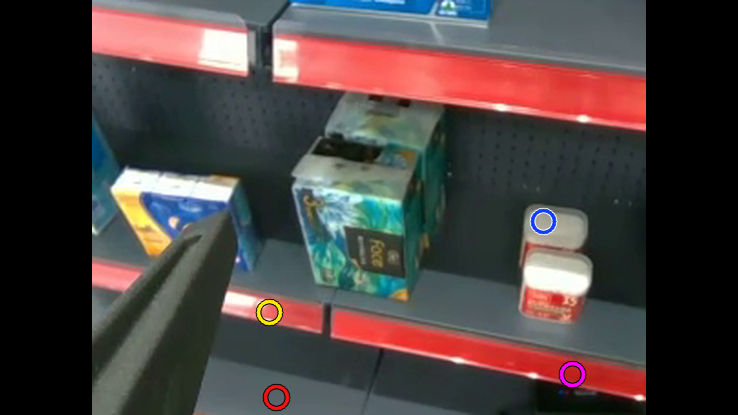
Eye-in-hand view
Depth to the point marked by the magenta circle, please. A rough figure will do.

72 cm.

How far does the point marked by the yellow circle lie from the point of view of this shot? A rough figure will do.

80 cm.

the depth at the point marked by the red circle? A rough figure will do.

104 cm.

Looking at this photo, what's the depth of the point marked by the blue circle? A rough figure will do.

78 cm.

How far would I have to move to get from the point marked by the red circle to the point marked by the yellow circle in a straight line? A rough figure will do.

31 cm.

